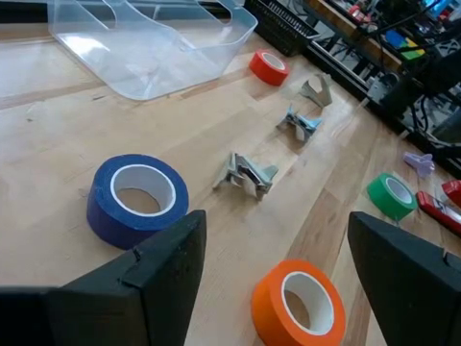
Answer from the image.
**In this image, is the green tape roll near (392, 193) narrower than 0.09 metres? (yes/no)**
yes

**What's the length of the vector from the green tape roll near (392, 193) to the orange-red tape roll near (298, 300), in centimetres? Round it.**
22 centimetres

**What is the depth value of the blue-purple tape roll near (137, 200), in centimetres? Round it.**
22 centimetres

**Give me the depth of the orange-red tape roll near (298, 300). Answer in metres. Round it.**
0.23 metres

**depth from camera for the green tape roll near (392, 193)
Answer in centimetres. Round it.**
39 centimetres

